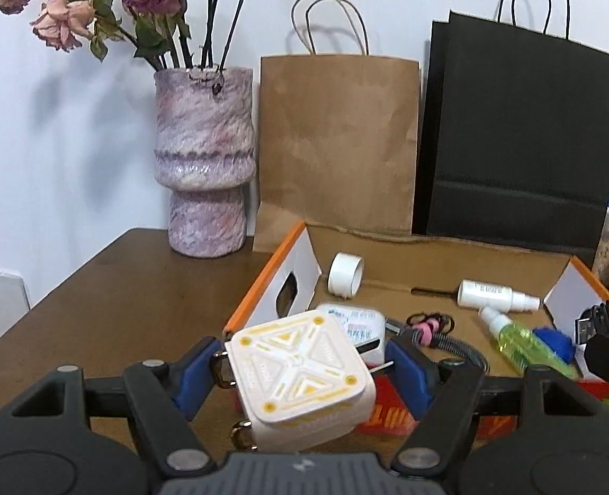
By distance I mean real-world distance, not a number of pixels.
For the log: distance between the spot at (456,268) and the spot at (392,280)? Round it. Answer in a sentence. From the spot at (456,268) to the spot at (392,280) it is 8 centimeters.
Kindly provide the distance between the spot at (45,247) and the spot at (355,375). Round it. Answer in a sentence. A straight line from the spot at (45,247) to the spot at (355,375) would be 78 centimeters long.
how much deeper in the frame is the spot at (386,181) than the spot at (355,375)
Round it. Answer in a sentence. Subtracting the depth of the spot at (355,375) from that of the spot at (386,181) gives 36 centimeters.
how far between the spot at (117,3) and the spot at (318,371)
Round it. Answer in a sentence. distance from the spot at (117,3) to the spot at (318,371) is roughly 54 centimeters
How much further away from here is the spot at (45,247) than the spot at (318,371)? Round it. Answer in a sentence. The offset in depth of the spot at (45,247) relative to the spot at (318,371) is 56 centimeters.
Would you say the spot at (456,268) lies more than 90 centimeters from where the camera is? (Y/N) N
